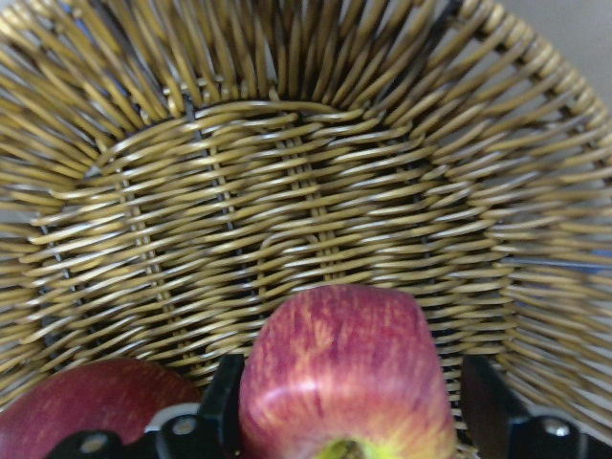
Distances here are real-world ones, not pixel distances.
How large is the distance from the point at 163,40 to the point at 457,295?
15.3 centimetres

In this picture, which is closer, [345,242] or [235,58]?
[235,58]

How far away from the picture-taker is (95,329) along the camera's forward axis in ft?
0.651

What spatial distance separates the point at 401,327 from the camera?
0.129m

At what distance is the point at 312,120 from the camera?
7.12 inches

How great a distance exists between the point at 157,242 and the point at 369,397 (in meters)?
0.115

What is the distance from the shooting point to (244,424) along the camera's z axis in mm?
122

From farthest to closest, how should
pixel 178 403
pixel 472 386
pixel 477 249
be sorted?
pixel 477 249
pixel 178 403
pixel 472 386

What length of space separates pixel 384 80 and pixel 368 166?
34 millimetres

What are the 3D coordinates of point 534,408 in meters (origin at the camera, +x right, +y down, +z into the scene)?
(0.056, 0.046, 0.113)

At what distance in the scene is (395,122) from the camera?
179mm

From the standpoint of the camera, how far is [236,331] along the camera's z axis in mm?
198

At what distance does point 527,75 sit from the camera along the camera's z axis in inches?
5.78

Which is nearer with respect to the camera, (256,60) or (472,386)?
(472,386)

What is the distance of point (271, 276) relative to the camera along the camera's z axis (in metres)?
0.191

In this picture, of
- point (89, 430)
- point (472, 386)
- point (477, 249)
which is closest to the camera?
point (89, 430)

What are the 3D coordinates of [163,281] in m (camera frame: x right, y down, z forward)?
(-0.066, 0.023, 0.193)

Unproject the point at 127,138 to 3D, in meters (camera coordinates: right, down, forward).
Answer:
(-0.075, -0.037, 0.180)

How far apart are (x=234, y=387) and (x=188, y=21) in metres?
0.123

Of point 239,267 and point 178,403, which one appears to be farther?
point 239,267

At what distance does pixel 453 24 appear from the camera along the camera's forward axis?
14.5 centimetres

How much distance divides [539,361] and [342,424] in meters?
0.111

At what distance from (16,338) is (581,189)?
232 mm
